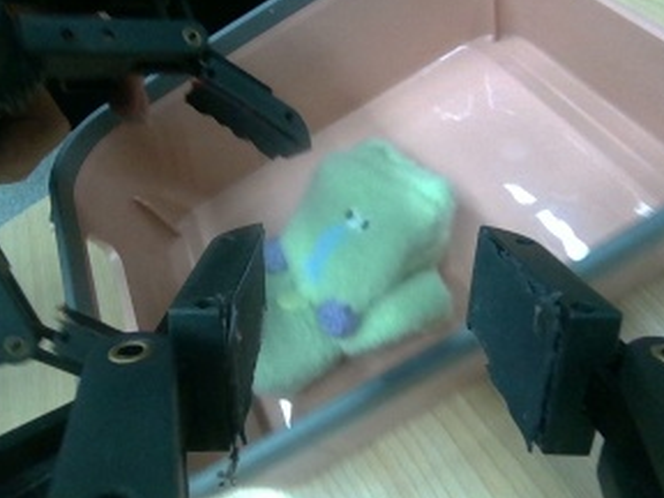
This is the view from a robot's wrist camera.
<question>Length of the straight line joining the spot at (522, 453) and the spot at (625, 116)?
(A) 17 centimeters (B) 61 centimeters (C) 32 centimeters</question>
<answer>A</answer>
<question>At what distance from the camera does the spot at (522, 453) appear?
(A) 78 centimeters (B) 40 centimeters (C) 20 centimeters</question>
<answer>C</answer>
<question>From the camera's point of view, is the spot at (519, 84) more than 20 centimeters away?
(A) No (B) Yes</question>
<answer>B</answer>
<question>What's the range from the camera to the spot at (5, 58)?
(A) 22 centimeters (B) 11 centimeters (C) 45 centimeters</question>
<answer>B</answer>
